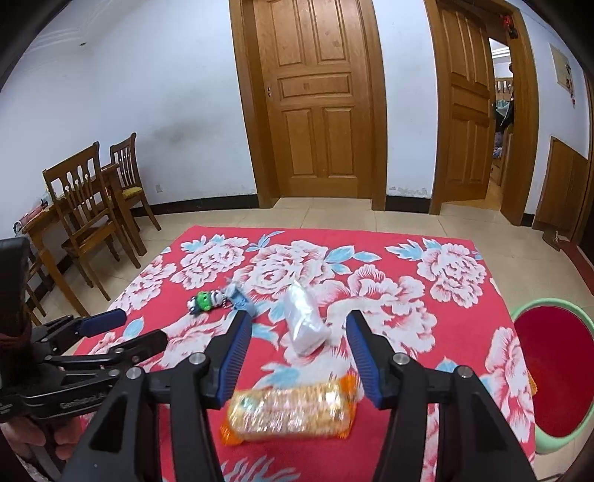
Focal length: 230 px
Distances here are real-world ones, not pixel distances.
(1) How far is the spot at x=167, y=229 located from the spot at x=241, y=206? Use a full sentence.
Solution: Between the spot at x=167, y=229 and the spot at x=241, y=206, the distance is 2.3 feet.
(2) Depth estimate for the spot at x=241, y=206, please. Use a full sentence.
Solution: In this image, the depth of the spot at x=241, y=206 is roughly 6.0 feet.
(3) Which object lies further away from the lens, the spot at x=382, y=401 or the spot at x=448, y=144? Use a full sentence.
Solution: In this photo, of the spot at x=382, y=401 and the spot at x=448, y=144, the more distant one is the spot at x=448, y=144.
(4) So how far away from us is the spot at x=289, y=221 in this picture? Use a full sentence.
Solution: Measured from the camera, the spot at x=289, y=221 is 5.2 feet away.
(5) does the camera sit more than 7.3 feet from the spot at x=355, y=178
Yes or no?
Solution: No
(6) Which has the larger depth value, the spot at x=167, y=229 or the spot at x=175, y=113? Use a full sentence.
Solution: When the spot at x=167, y=229 and the spot at x=175, y=113 are compared by camera distance, the farther is the spot at x=167, y=229.
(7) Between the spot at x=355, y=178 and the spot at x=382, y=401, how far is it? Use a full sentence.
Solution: Going straight from the spot at x=382, y=401 to the spot at x=355, y=178 covers 5.9 feet.
